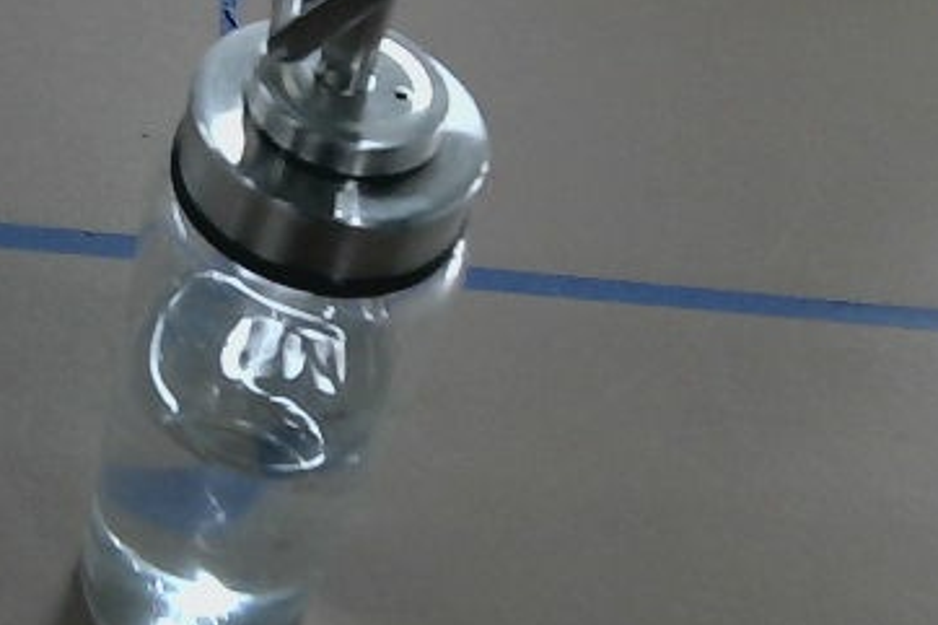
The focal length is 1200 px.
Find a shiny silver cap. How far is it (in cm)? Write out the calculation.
Location: (327, 162)
Edges: (273, 21), (484, 176)
Size in pixels = sqrt((484 - 273)^2 + (176 - 21)^2) = 262 px
True size: about 4.3 cm
Distance from the camera = focal length * true size / size in pixels = 1200 * 4.3 / 262 = 19.7 cm
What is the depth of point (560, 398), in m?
0.387
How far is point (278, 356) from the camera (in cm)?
21.0
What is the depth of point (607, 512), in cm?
36.3
